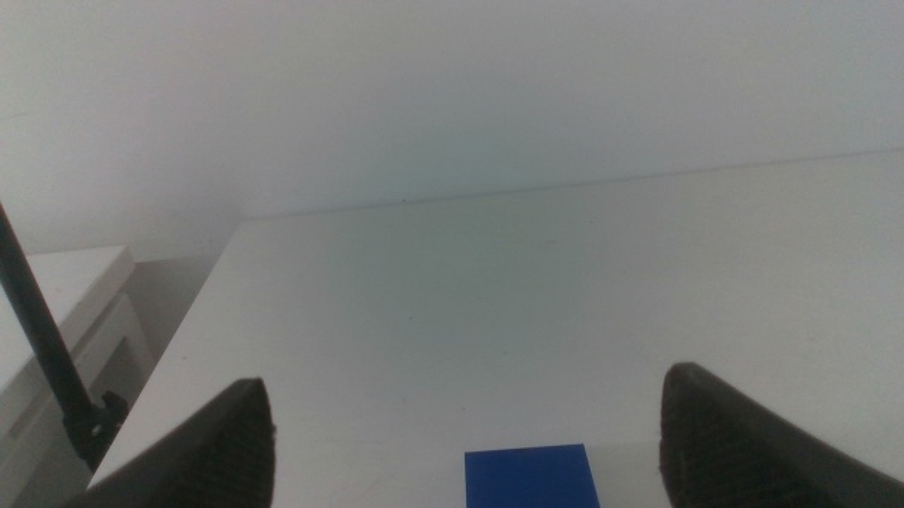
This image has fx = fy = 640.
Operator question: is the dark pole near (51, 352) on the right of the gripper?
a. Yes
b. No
b
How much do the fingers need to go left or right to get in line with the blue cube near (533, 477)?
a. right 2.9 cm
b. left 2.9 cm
a
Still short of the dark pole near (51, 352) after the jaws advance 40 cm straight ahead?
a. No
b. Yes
a
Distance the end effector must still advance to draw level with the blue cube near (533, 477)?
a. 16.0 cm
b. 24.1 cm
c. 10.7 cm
c
